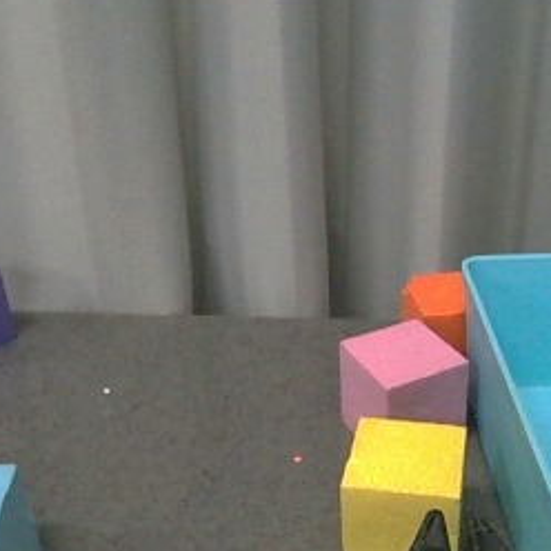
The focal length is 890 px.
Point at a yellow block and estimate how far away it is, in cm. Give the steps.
Position in the image: (407, 463)
Edges: (340, 495), (459, 504)
Span in the image = √((459 − 340)² + (504 − 495)²) = 119 px
Physical span ≈ 5.9 cm
Distance = focal length × physical span ÷ span in the image = 890 × 5.9 ÷ 119 = 44.1 cm
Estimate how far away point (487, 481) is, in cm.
53.4
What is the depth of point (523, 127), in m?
0.698
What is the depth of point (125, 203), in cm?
66.8
